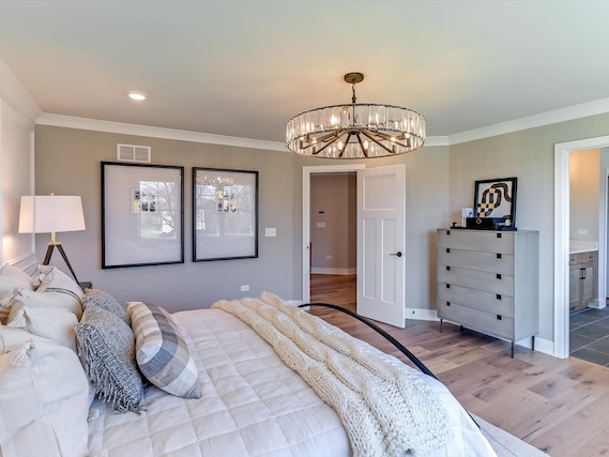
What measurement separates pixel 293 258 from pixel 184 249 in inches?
62.2

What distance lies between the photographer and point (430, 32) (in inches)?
76.8

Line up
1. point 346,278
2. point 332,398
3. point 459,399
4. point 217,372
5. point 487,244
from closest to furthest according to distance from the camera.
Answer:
point 332,398, point 217,372, point 459,399, point 487,244, point 346,278

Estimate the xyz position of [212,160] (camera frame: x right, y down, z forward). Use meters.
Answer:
(-1.20, -0.89, 4.37)

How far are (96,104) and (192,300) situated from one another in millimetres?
2429

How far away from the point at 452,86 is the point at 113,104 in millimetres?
2993

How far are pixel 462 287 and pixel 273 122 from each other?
285 cm

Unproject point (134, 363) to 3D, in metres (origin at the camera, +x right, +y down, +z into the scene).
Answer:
(-0.71, 0.57, 1.41)

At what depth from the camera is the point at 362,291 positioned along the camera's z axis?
192 inches

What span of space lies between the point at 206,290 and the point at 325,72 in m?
3.08

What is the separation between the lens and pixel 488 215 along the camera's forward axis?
4.11 m

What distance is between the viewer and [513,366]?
3.27 meters

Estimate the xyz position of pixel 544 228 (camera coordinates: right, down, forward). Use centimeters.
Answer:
(254, 0, 367)

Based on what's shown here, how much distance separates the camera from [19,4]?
166 centimetres

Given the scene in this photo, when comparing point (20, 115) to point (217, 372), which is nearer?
point (217, 372)

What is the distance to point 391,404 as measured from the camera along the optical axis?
1.32 metres

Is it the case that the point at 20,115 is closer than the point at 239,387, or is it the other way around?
the point at 239,387

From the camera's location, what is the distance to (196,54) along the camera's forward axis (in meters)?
2.19

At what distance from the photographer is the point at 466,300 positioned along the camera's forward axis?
3919 millimetres

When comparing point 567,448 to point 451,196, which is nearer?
point 567,448

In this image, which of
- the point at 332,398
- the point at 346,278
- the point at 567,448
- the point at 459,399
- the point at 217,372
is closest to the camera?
the point at 332,398

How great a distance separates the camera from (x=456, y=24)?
187 cm

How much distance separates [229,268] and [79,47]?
2986 mm
